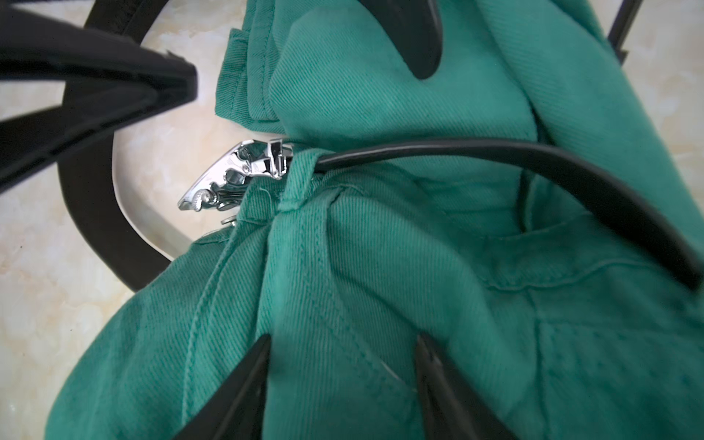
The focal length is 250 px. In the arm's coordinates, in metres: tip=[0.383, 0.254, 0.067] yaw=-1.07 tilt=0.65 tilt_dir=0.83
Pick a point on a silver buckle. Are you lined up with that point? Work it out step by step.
Silver buckle: at (255, 158)
Going straight down, the gripper lands at: (345, 351)
Offset right in the image: about -0.049 m
Offset up in the image: about 0.078 m
Image right, in the arm's axes = (cos(yaw), sin(yaw)) = (cos(-1.07), sin(-1.07)) = (0.480, -0.877)
Image up, in the arm's axes = (-sin(yaw), cos(yaw)) = (0.877, 0.480)
Move = offset right * image right + offset up * image up = -0.049 * (0.480, -0.877) + 0.078 * (0.877, 0.480) = (0.045, 0.080) m
New position = tip + move = (0.383, 0.254) + (0.045, 0.080) = (0.428, 0.334) m
Length of the move = sqrt(0.045^2 + 0.080^2) = 0.092 m
Lined up (within 0.02 m)? 0.092 >= 0.02, so no
